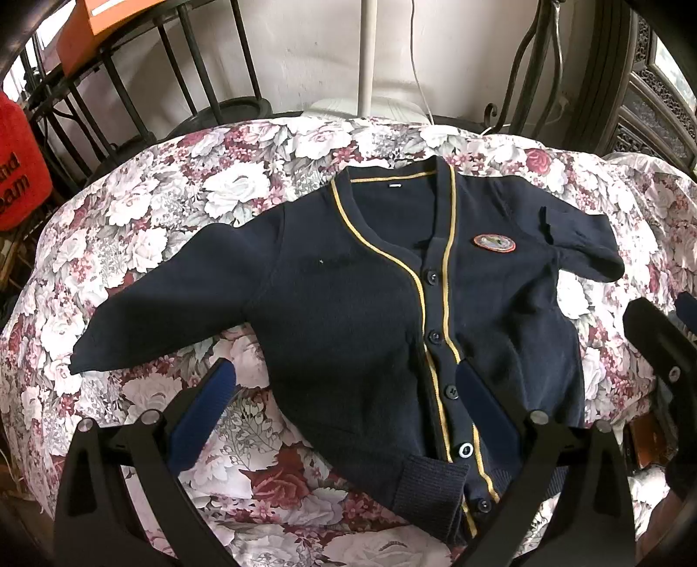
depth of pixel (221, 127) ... 36.4 cm.
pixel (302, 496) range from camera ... 19.0 cm.
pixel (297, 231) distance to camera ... 30.3 cm.
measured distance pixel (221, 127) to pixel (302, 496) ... 52.7 cm.
